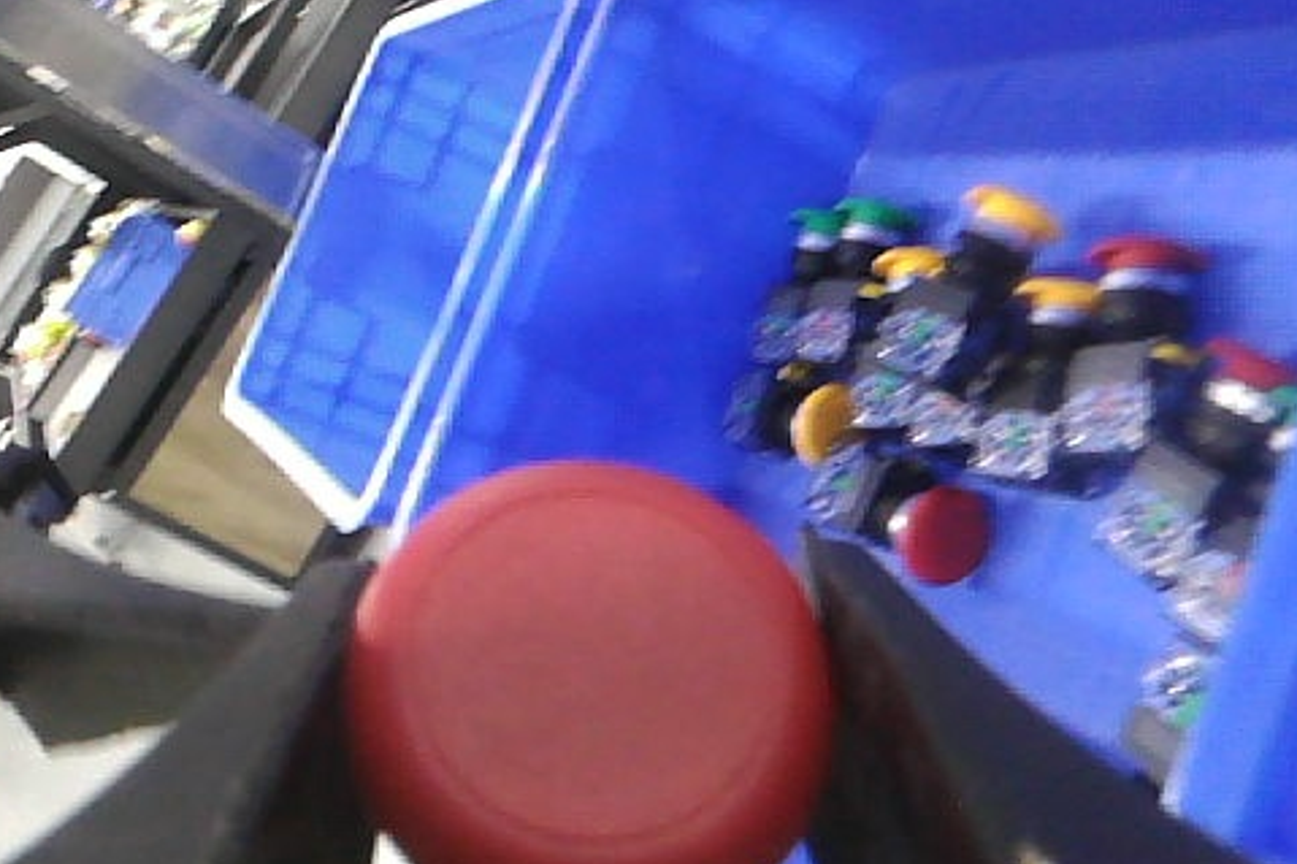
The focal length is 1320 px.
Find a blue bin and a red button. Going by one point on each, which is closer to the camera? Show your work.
Blue bin: at (375, 288), depth: about 105.8 cm
Red button: at (591, 675), depth: about 9.2 cm
Compare the depths: 9.2 < 105.8
Answer: red button
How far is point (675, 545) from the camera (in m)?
0.099
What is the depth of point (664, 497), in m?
0.102
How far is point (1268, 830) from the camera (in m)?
0.224
